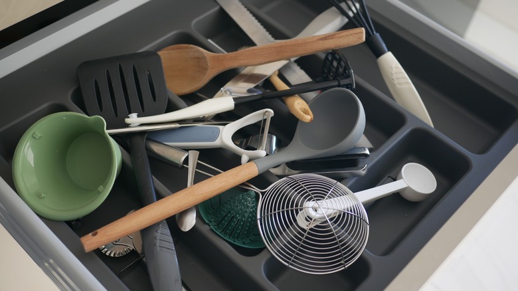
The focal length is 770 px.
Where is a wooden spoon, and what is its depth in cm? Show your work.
Position in the image: (208, 64)
Opposite edges: (164, 72), (363, 36)
Size in the image = √((363 − 164)² + (72 − 36)²) = 202 px
Physical size ≈ 21.2 cm
Depth = focal length × physical size / size in the image = 770 × 21.2 / 202 = 80.8 cm
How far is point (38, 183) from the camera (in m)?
0.708
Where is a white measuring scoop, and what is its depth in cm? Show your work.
Position in the image: (404, 184)
Opposite edges: (297, 218), (433, 176)
Size in the image = √((433 − 297)² + (218 − 176)²) = 142 px
Physical size ≈ 14.0 cm
Depth = focal length × physical size / size in the image = 770 × 14.0 / 142 = 75.9 cm
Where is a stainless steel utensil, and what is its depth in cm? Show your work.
Position in the image: (190, 212)
Opposite edges: (184, 230), (194, 151)
Size in the image = √((194 − 184)² + (230 − 151)²) = 80 px
Physical size ≈ 7.3 cm
Depth = focal length × physical size / size in the image = 770 × 7.3 / 80 = 70.3 cm
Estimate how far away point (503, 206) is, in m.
0.724
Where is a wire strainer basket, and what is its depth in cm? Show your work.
Position in the image: (323, 232)
Opposite edges: (259, 199), (363, 248)
Size in the image = √((363 − 259)² + (248 − 199)²) = 115 px
Physical size ≈ 10.8 cm
Depth = focal length × physical size / size in the image = 770 × 10.8 / 115 = 72.3 cm
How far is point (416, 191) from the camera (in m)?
0.763
